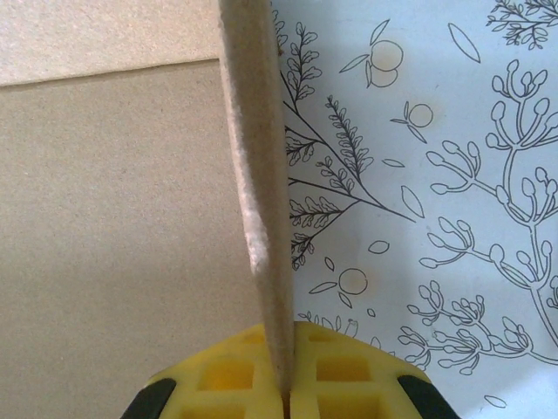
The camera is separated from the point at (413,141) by 10.2 centimeters.
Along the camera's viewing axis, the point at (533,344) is 10.4 centimeters out.
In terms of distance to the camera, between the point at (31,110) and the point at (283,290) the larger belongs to the point at (31,110).
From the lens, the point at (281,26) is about 10.4 centimeters away.
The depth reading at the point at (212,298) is 11.3 centimeters.
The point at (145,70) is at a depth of 10.5 centimeters.
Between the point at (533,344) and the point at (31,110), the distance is 17.8 centimeters.
